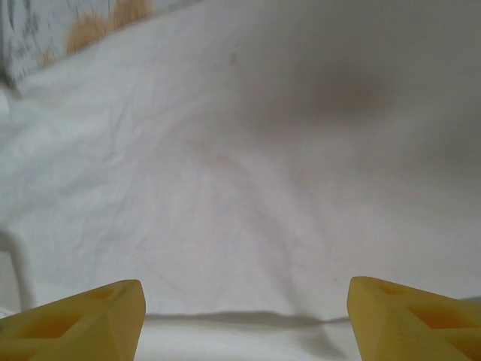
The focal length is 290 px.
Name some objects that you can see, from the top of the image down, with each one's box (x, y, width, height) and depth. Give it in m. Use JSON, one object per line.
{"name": "white sheet", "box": [0, 0, 481, 320], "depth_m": 0.170}
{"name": "white plastic object", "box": [0, 86, 10, 29], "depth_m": 0.242}

